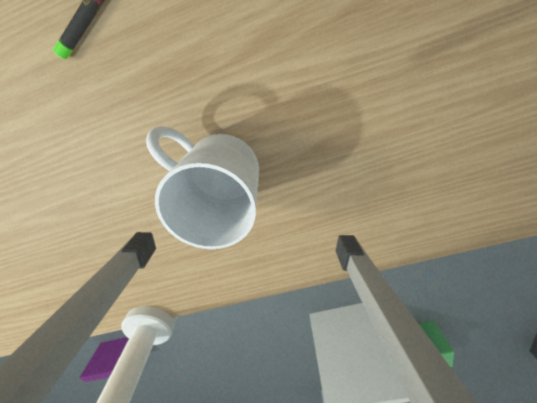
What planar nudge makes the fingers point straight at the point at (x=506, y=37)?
Right by 0.249 metres, up by 0.115 metres.
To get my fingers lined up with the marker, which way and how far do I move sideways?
Left by 0.164 metres.
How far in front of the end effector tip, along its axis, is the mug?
Approx. 0.173 metres.
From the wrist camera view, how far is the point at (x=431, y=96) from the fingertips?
Approx. 0.268 metres.
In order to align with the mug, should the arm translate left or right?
Left.
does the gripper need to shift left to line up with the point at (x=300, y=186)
No.
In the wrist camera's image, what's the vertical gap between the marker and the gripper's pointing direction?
Up by 0.122 metres.
